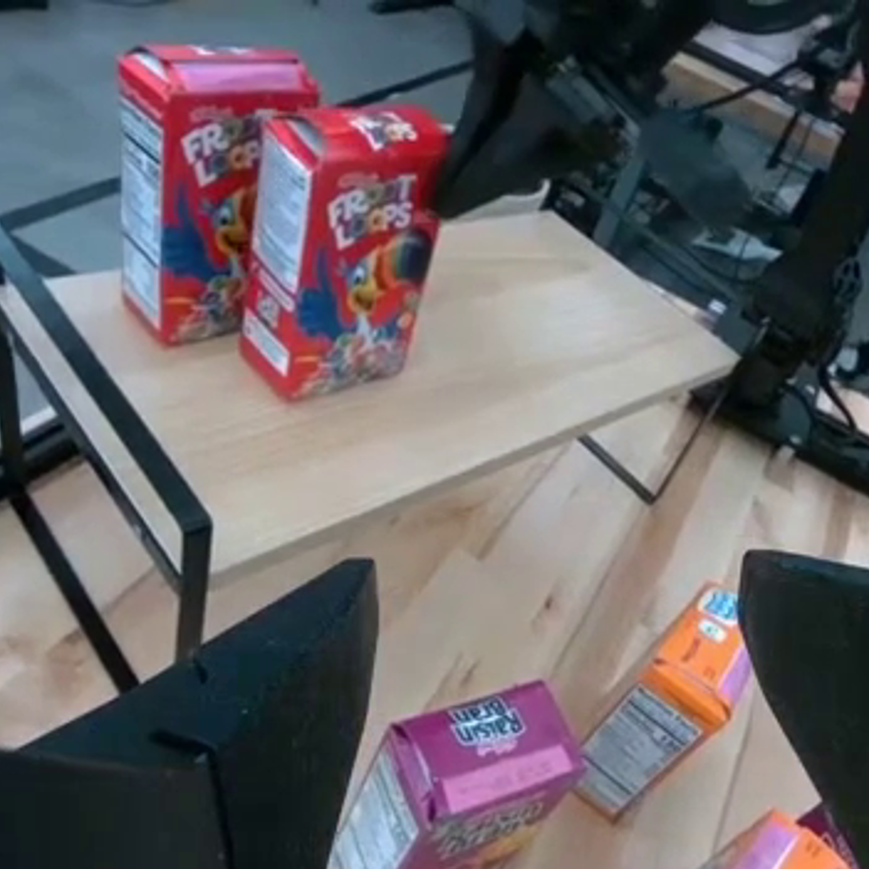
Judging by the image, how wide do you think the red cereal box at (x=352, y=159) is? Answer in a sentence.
I'd estimate 79 millimetres.
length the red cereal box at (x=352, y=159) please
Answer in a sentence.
That's around 130 millimetres.
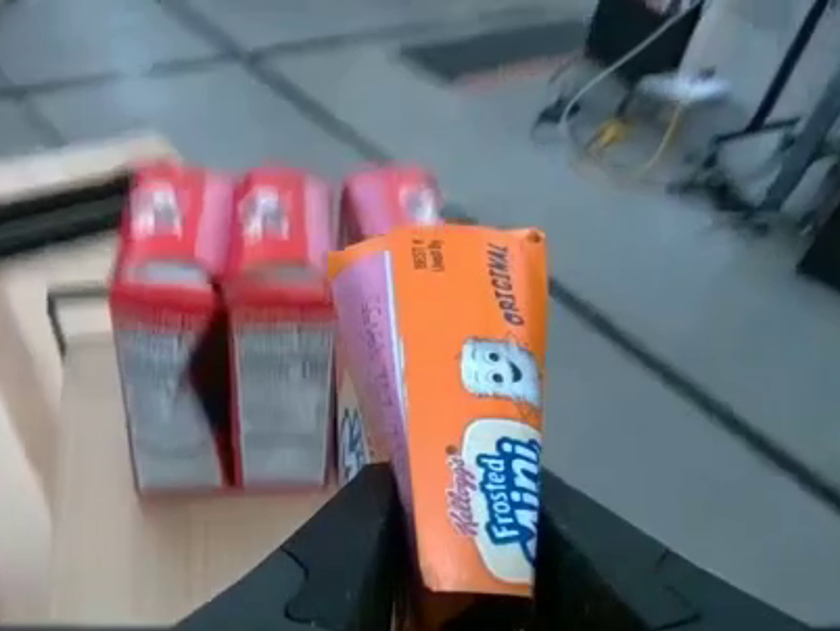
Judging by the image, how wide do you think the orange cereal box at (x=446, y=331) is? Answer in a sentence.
I'd estimate 27 millimetres.
